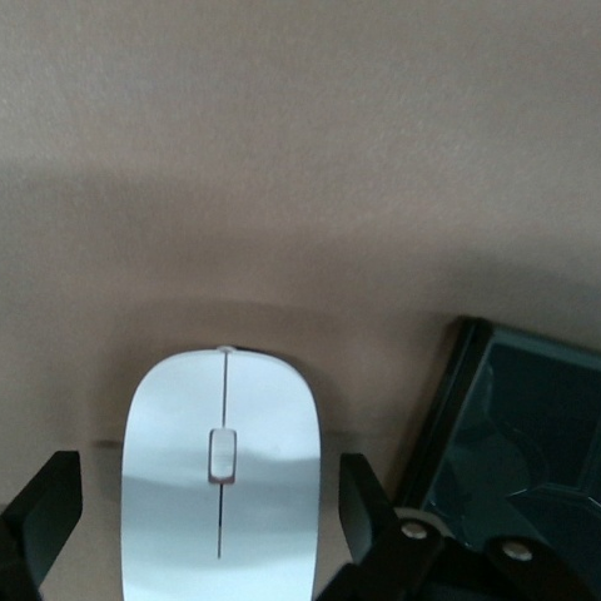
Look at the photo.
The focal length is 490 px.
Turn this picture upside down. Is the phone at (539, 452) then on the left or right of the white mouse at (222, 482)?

Left.

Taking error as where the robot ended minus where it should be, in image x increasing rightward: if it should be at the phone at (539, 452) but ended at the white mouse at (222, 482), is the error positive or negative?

Negative.

